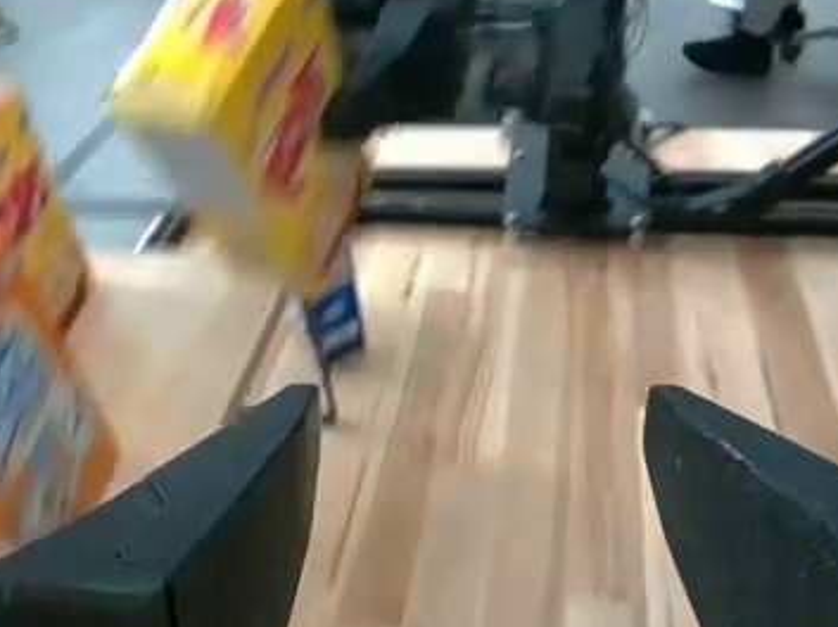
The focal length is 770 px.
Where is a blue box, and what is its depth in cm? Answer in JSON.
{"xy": [335, 321], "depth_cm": 56.7}
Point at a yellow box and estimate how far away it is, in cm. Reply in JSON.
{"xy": [224, 84], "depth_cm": 23.7}
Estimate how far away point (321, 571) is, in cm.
45.6
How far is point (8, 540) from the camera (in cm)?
27.0
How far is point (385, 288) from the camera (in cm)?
65.7
